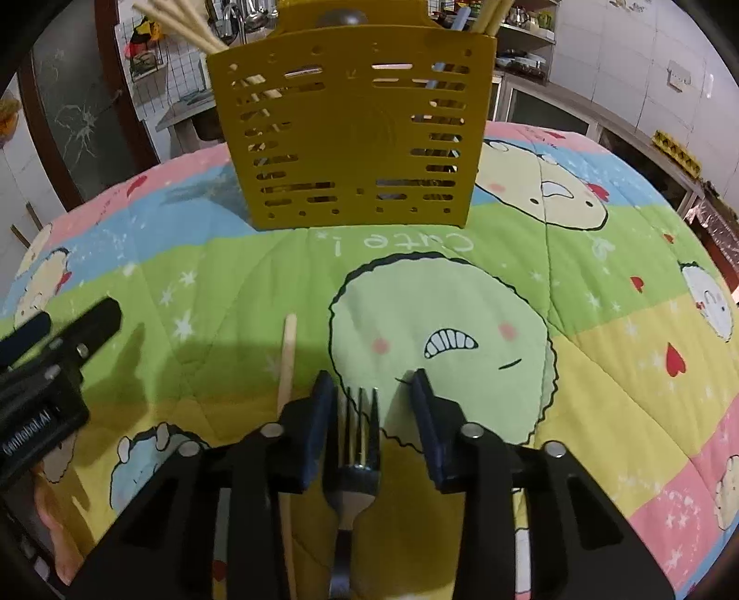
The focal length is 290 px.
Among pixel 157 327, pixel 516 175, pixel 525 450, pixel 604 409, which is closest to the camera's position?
pixel 525 450

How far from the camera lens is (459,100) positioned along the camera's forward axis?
4.71 inches

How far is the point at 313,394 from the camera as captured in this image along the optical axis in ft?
0.325

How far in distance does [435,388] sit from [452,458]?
0.049 m

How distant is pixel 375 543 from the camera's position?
82mm

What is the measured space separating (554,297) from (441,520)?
0.134 metres

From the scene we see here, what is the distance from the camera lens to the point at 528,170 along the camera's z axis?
0.735ft

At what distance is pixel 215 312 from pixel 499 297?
0.160 m

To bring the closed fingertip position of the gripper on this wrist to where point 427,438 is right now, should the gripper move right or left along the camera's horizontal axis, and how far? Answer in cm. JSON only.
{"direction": "right", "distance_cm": 1.7}

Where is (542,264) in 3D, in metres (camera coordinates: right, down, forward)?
(0.111, -0.025, 0.159)

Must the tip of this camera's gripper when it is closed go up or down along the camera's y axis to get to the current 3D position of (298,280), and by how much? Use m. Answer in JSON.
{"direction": "up", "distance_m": 0.049}

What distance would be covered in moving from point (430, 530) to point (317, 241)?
6.65 inches

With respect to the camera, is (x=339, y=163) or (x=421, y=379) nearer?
(x=421, y=379)

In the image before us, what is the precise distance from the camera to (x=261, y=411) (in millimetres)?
115

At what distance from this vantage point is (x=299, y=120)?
0.424 ft

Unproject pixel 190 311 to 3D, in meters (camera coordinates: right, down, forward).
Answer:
(-0.109, 0.005, 0.147)

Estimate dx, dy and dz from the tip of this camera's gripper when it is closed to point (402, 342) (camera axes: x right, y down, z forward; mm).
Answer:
(14, -18, 3)

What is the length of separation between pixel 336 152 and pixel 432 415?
0.144 meters

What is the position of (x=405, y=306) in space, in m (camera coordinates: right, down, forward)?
(0.017, 0.002, 0.143)

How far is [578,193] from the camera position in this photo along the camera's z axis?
0.673 ft

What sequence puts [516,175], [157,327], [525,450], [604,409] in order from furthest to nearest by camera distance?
[516,175]
[157,327]
[604,409]
[525,450]

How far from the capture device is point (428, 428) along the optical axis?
3.34 inches

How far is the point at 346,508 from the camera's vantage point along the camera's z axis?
3.59 inches

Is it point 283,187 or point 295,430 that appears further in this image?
point 283,187

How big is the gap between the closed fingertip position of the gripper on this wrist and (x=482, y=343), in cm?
5.6

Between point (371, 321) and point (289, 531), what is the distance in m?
0.105

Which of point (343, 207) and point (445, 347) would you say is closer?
point (445, 347)
